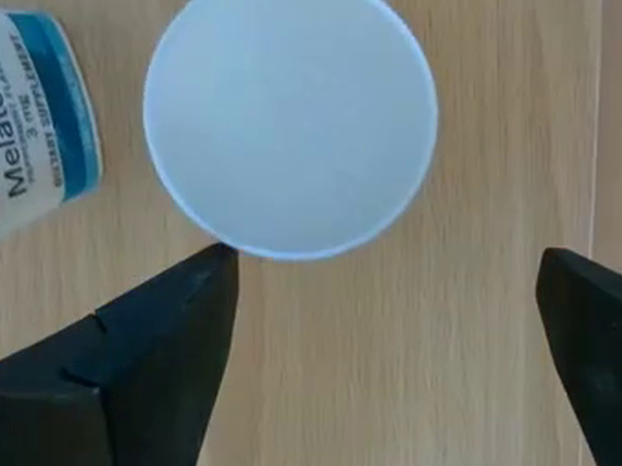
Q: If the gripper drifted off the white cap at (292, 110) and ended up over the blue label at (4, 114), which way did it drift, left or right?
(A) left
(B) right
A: A
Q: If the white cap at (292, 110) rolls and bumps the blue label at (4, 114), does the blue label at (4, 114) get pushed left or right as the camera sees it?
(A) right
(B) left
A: B
